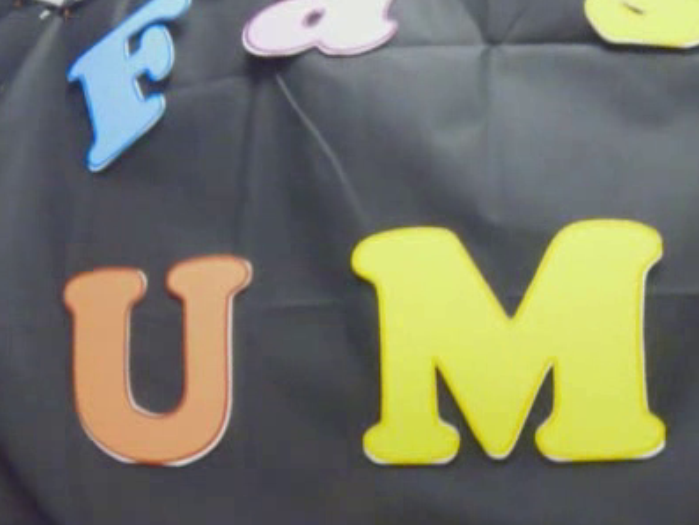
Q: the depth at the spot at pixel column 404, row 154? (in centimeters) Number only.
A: 75.9
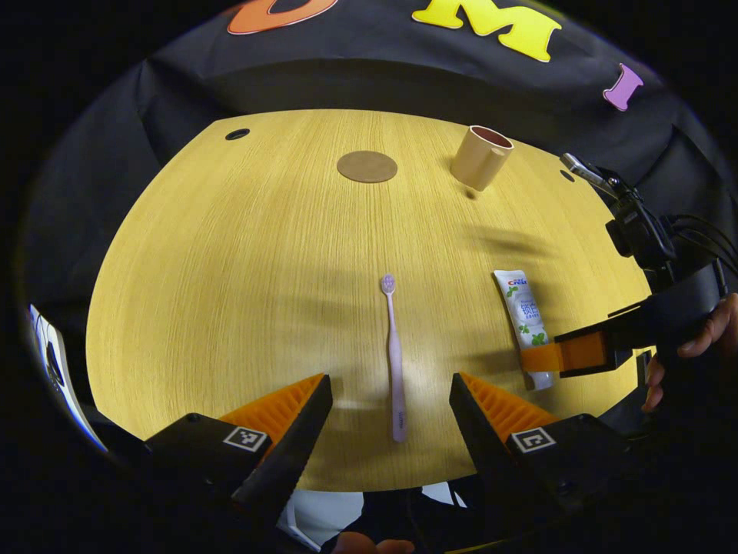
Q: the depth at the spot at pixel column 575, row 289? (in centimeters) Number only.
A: 26.9
